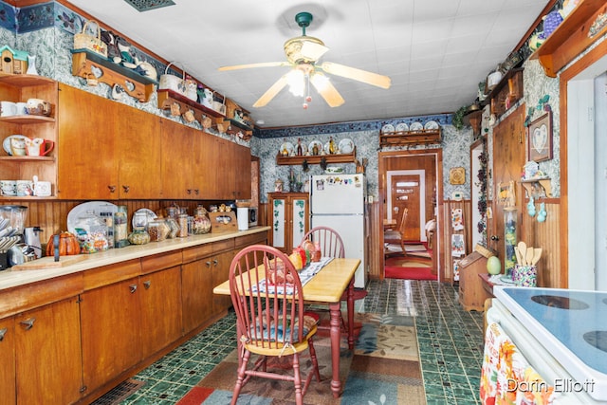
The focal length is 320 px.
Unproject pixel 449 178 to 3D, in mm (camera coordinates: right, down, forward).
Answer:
(2272, -370, 5035)

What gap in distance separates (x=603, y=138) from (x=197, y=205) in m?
3.84

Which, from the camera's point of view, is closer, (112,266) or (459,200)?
(112,266)

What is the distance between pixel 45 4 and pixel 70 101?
682mm

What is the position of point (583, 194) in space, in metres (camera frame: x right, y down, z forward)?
(1.73, -0.05, 1.99)

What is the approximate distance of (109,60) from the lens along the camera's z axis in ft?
8.11

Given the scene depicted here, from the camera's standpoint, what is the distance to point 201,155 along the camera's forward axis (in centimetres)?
368

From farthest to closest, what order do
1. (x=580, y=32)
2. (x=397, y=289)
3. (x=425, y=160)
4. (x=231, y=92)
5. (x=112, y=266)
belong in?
(x=425, y=160), (x=397, y=289), (x=231, y=92), (x=112, y=266), (x=580, y=32)

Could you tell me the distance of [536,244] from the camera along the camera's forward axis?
8.45 ft

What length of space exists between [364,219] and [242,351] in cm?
326

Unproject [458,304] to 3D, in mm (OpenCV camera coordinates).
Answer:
(1891, 1249, 3934)

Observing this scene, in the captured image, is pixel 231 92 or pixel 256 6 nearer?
pixel 256 6

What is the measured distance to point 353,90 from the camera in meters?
3.92

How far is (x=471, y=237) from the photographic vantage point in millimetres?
4805

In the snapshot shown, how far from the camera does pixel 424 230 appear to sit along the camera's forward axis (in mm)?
9414

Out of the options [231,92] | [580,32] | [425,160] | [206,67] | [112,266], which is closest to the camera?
[580,32]

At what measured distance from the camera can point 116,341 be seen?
2230 millimetres

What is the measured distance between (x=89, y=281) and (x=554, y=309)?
2.42 metres

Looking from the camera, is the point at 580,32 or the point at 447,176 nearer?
the point at 580,32

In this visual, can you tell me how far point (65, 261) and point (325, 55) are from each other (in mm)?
2626

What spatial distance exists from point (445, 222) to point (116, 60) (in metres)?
4.68

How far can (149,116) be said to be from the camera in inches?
114

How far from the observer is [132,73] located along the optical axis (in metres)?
2.69
